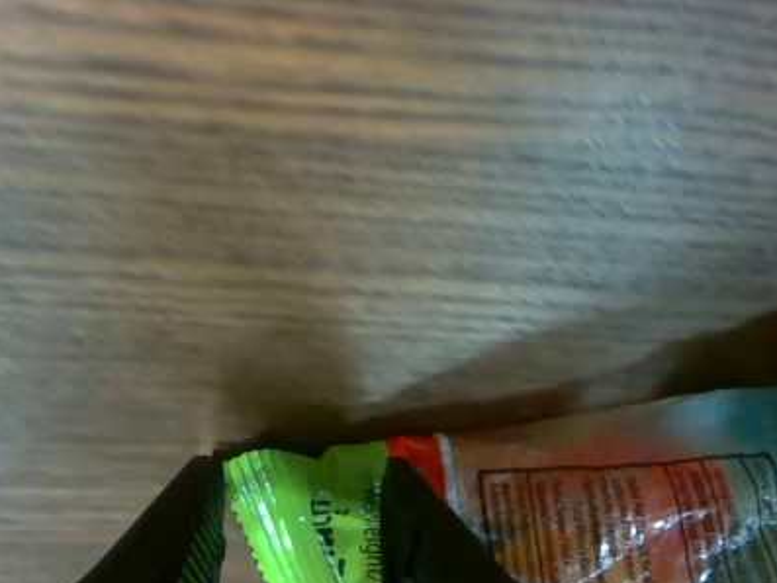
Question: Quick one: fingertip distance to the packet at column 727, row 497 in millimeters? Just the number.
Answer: 63

